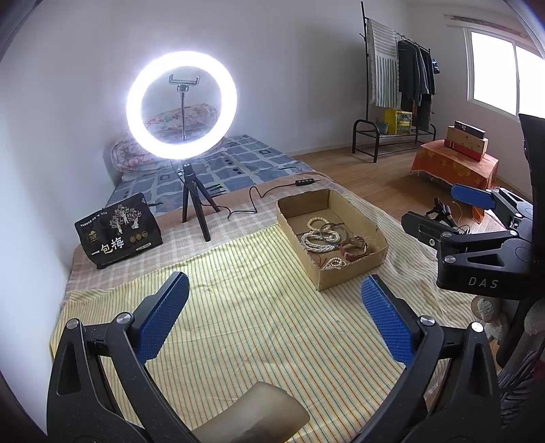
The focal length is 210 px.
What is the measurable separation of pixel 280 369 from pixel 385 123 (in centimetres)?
226.4

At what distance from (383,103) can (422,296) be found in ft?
6.660

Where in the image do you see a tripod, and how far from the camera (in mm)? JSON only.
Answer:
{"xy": [182, 108], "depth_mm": 401}

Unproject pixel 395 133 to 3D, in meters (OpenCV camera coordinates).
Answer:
(1.316, -0.882, 1.864)

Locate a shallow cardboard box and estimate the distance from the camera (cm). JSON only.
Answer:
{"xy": [344, 278], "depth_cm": 37.3}

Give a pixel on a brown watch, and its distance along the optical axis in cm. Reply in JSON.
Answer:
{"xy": [354, 247], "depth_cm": 44.8}

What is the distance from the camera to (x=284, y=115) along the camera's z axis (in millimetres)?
1789

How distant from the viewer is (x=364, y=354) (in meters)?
0.253

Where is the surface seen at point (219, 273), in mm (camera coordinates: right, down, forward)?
(-114, 124, 426)

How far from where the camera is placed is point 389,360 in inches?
9.21

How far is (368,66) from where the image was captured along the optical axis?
1452mm

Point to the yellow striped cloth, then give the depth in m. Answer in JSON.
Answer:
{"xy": [238, 306], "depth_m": 0.356}

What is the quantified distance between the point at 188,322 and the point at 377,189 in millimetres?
1429

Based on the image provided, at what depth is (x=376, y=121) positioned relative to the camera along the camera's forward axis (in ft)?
5.999

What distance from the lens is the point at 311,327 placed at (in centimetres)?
31.1

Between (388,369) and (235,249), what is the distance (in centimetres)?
40.6

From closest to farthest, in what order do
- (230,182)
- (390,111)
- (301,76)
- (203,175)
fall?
(230,182) < (203,175) < (301,76) < (390,111)

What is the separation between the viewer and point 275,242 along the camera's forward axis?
0.498 metres

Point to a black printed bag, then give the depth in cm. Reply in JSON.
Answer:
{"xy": [119, 231], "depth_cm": 44.6}

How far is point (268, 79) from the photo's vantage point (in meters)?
1.544

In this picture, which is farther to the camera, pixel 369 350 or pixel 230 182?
pixel 230 182

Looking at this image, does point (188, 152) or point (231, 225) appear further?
point (231, 225)
